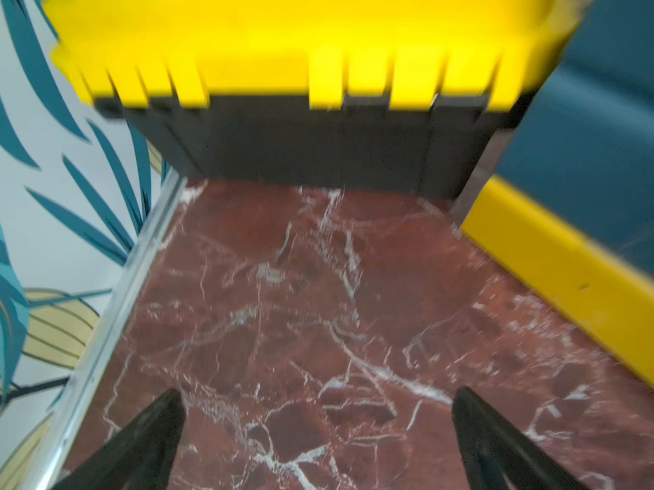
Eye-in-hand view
The camera sees the yellow-and-black toolbox @ (305, 63) at a depth of 16.7 cm.
The distance from the camera to pixel (72, 183) is 29.0 cm.
Of the pair pixel (518, 303) and pixel (350, 107), the one farther out is pixel (518, 303).
Of pixel (60, 171) and pixel (566, 309), the more distant from the viewpoint is pixel (60, 171).
Between pixel (331, 418) and pixel (122, 290), the one that lies farther from the camera is pixel (122, 290).
The yellow-and-black toolbox @ (305, 63) and pixel (566, 309) sit about 25.2 cm from each other.
